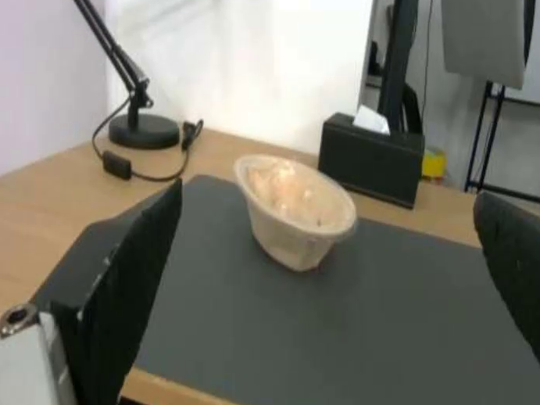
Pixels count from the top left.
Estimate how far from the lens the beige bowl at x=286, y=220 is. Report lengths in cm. around 43.2 cm
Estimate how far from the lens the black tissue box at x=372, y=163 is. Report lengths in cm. around 73.6 cm
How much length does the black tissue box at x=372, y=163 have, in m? around 0.194 m
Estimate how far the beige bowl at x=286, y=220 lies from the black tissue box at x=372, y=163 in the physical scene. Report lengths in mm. around 350 mm
